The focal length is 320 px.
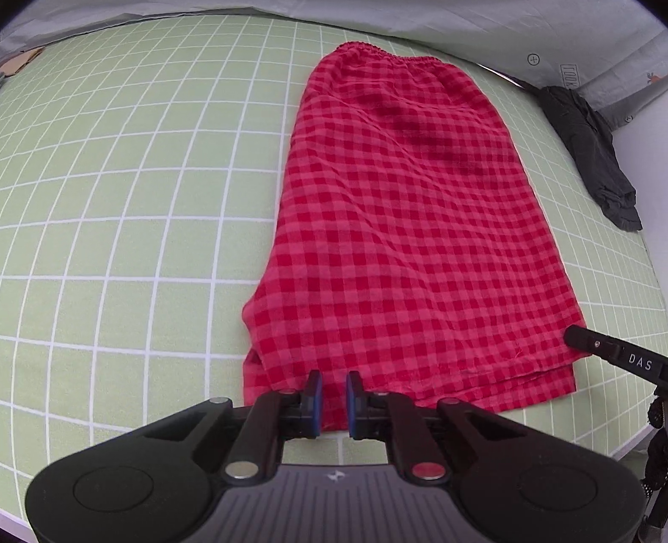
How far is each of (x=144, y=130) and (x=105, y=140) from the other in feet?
0.15

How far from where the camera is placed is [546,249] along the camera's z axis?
279mm

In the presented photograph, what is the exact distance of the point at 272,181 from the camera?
25.8 centimetres

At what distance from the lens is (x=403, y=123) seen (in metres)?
0.29

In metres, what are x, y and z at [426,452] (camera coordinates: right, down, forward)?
(0.021, 0.040, 0.060)

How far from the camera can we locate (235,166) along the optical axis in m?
0.26

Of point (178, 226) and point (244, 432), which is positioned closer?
point (244, 432)

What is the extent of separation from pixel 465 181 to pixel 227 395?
29.7 cm

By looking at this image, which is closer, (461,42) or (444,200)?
(444,200)

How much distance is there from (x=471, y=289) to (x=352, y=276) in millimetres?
110

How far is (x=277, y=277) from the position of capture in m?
0.20

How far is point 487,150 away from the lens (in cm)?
30.1

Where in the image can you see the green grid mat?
(123, 206)

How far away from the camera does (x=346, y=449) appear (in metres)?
0.18

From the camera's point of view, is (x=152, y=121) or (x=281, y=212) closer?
(x=281, y=212)

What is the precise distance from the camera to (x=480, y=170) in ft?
0.99

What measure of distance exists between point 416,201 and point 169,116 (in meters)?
0.26

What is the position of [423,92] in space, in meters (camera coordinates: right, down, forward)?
(0.107, -0.219, 0.326)
